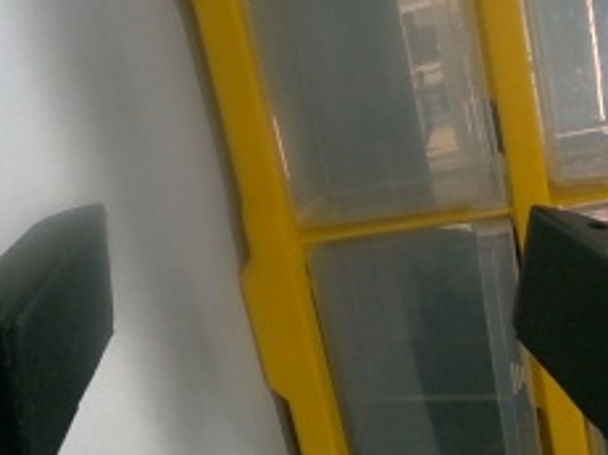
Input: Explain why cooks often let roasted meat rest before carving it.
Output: Resting helps the meat keep more of its juices when it is cut.
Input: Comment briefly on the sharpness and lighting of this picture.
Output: Slightly blurry and dimly lit
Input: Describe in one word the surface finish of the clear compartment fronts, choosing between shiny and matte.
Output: Shiny
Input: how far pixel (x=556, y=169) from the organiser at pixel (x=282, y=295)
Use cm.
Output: The segment joining pixel (x=556, y=169) and the organiser at pixel (x=282, y=295) has a length of 11.1 cm.
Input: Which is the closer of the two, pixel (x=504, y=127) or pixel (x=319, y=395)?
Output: In this photo, of pixel (x=504, y=127) and pixel (x=319, y=395), the one closer to the camera is pixel (x=504, y=127).
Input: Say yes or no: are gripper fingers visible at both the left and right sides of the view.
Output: Yes
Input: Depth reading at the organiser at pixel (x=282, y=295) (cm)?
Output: In this image, the depth of the organiser at pixel (x=282, y=295) is roughly 23.1 cm.
